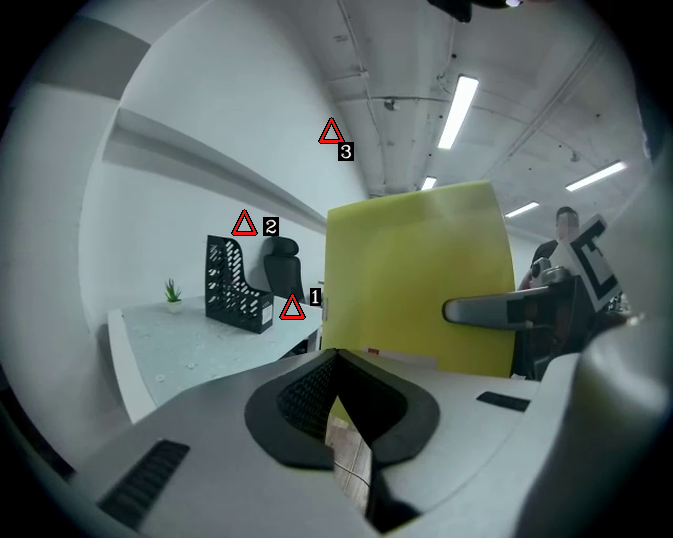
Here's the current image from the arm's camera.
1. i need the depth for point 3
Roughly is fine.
Around 5 feet.
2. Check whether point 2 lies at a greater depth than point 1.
Yes.
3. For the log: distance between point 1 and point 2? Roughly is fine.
About 2 feet apart.
